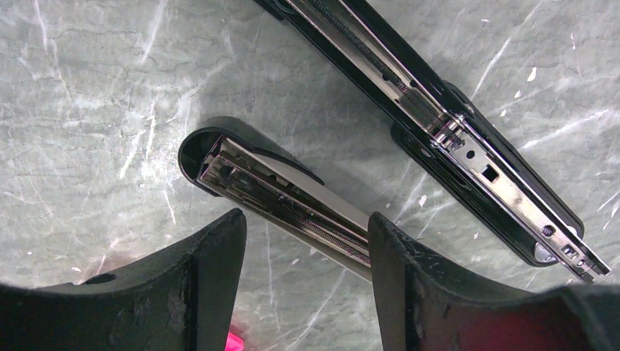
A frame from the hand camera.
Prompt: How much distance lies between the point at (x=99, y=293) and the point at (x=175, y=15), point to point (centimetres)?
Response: That's roughly 11.4 centimetres.

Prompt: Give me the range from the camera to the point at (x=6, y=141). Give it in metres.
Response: About 0.150 metres from the camera.

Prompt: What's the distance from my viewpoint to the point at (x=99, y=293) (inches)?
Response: Around 2.3 inches.

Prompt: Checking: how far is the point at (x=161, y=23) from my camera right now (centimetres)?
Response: Roughly 13.5 centimetres from the viewpoint.

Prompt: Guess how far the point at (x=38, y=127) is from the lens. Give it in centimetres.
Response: Around 14.8 centimetres.

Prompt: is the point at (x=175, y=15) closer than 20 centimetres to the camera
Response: Yes

